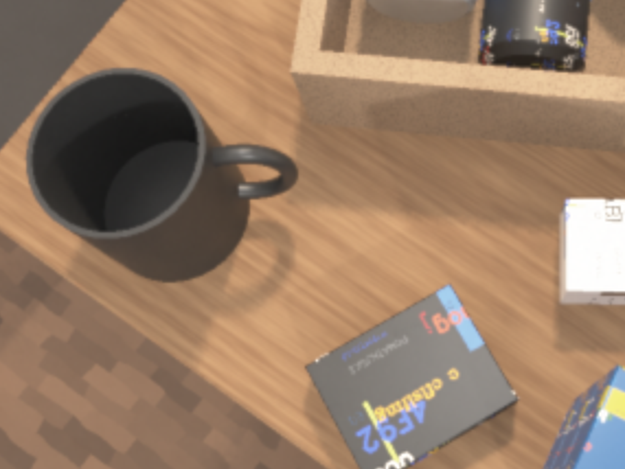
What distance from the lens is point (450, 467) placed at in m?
0.525

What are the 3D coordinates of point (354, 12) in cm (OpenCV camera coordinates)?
(2.6, -13.6, 59.7)

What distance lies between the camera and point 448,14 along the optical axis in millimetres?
565

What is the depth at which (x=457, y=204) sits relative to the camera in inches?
22.06

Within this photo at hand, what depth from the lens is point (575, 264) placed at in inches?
19.82

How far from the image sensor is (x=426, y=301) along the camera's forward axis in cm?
52.1

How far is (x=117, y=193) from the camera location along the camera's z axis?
58.8 cm

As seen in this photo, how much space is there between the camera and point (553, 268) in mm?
543

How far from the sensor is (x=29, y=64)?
0.984 meters

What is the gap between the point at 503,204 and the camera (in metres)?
0.556
